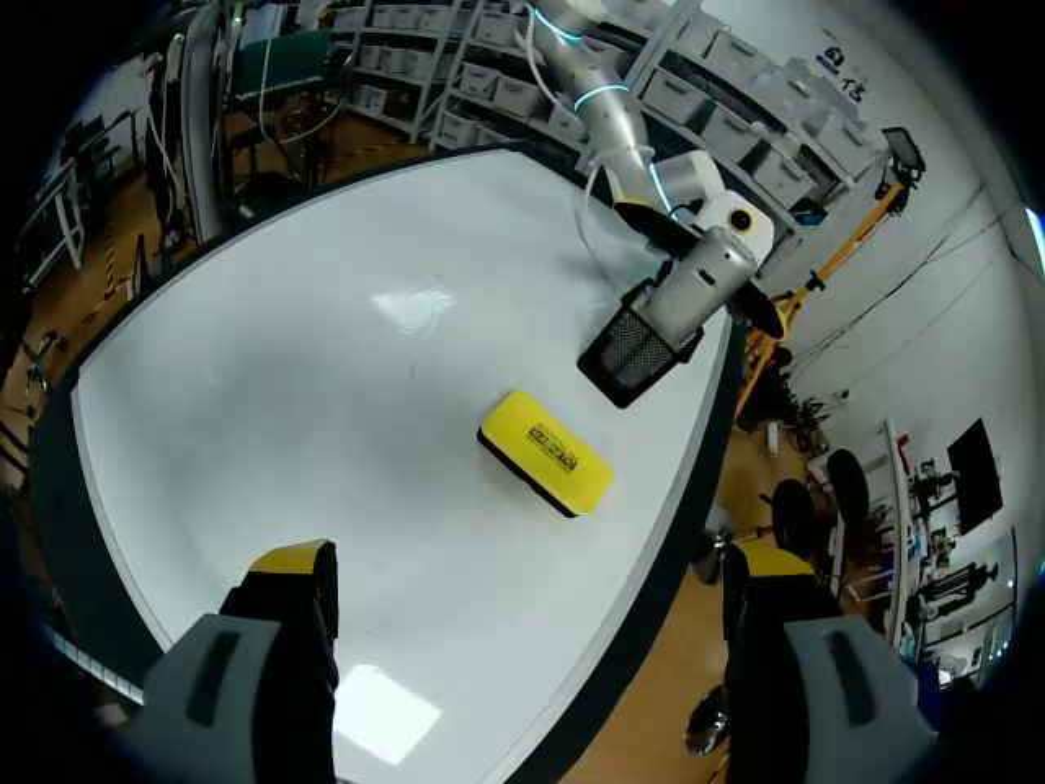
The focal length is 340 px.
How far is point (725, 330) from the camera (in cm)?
53.7
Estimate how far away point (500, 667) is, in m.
0.195
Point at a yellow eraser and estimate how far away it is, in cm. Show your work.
Position in the image: (528, 440)
Endpoints: (495, 410), (598, 501)
Size in the image = √((598 - 495)² + (501 - 410)²) = 137 px
Actual size ≈ 10.9 cm
Distance from the camera = focal length × actual size / size in the image = 340 × 10.9 / 137 = 27.1 cm
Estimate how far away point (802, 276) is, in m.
1.570
